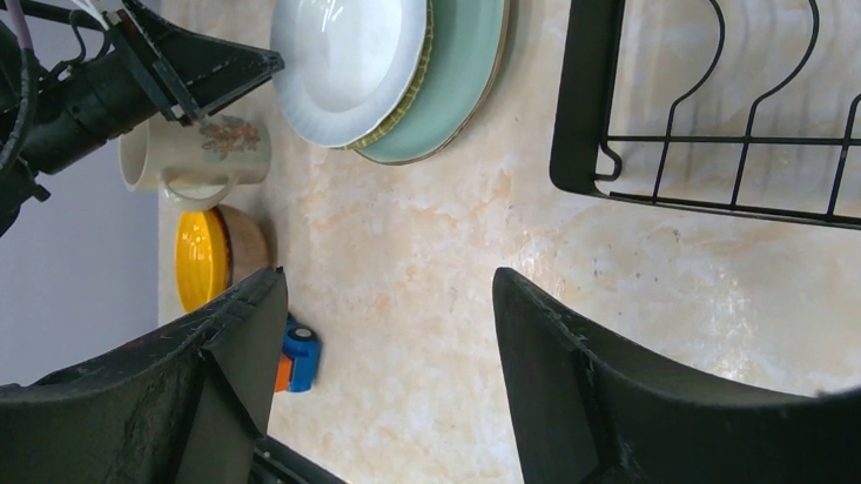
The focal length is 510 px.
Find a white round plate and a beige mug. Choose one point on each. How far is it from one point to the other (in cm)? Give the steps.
White round plate: pixel (349, 26), depth ~ 43.2 cm
Beige mug: pixel (210, 155), depth ~ 53.0 cm
Gap across the image ~ 18.4 cm
Depth gap = 53.0 - 43.2 = 9.8 cm
Straight-line distance = sqrt(gap across the image**2 + depth gap**2) = sqrt(18.4**2 + 9.8**2) = 20.8 cm
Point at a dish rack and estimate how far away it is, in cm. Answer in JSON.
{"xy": [764, 143], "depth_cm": 25.0}
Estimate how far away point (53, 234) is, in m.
0.786
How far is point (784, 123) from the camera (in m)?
0.244
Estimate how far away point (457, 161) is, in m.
0.390
